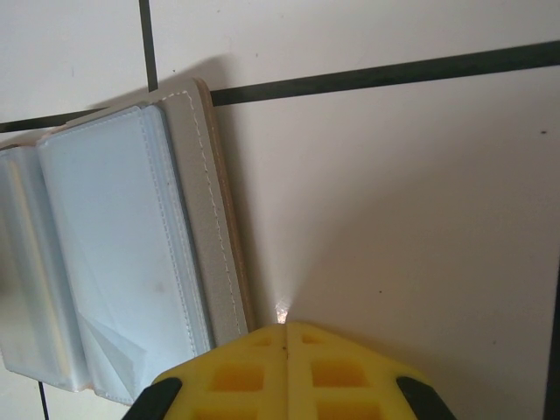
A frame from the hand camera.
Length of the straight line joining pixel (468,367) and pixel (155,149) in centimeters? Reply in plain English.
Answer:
Estimated: 9.2cm.
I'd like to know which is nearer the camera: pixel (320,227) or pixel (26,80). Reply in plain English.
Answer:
Pixel (320,227).
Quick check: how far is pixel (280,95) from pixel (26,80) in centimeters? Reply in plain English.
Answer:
About 10.8cm.
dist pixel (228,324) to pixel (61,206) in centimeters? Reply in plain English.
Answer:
Close to 7.4cm.
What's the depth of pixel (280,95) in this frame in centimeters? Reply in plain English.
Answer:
Pixel (280,95) sits about 8.1cm away.
